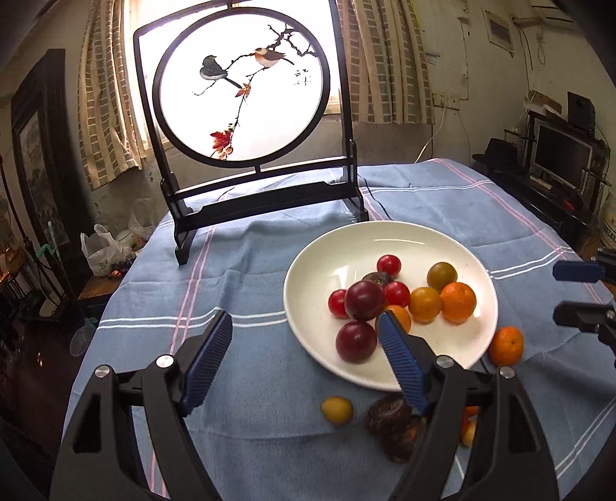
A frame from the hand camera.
Identify whichever of the surface at (427, 142) and the white plate seen at (320, 278) lies farther from the camera.
Answer:
surface at (427, 142)
farther from camera: the surface at (300, 296) than the orange seen at (458, 301)? Yes or no?
Answer:
Yes.
Next: depth of the surface at (127, 357) minus depth of the surface at (413, 350). Give it in mm. Number only.
Answer:
144
closer to camera: the black-framed round bird screen seen at (243, 89) or the small yellow fruit seen at (337, 409)?
Answer:
small yellow fruit
